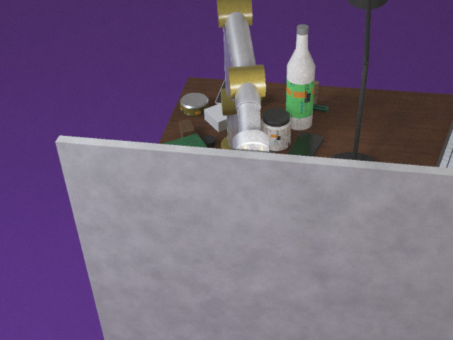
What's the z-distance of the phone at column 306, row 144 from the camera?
1.77 meters.
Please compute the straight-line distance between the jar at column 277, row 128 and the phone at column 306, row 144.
0.11 meters.
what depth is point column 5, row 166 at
3.33 meters.
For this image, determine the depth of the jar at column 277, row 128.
1.72 meters.
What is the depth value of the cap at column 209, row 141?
1.79 meters.
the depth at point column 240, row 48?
1.41 meters.
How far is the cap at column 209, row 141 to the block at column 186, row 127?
0.08 meters.
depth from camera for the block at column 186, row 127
1.80 meters.
